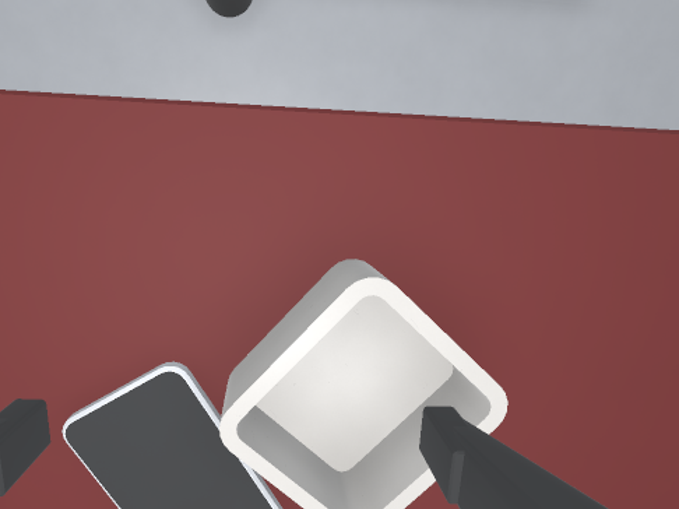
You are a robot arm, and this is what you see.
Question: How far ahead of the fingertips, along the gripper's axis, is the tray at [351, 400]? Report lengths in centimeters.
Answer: ~9.4 centimeters.

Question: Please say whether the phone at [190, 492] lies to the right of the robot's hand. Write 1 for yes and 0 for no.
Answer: 0

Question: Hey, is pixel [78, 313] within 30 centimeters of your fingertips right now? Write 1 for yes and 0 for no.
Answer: 1

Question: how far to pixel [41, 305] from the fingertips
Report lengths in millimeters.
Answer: ~135 millimeters.

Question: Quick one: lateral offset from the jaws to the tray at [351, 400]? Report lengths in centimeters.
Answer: Right by 4.7 centimeters.

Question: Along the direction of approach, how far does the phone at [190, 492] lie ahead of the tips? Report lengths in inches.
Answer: ~3.4 inches.

